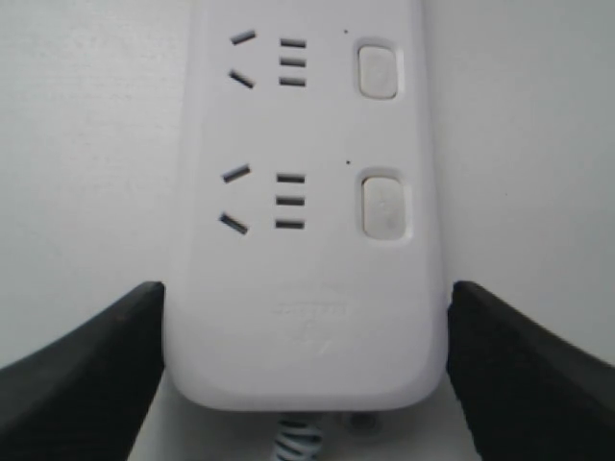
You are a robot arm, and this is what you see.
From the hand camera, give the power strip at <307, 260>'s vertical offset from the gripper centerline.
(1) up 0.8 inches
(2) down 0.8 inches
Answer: (1) up 0.8 inches
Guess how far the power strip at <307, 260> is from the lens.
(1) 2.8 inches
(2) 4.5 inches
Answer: (2) 4.5 inches
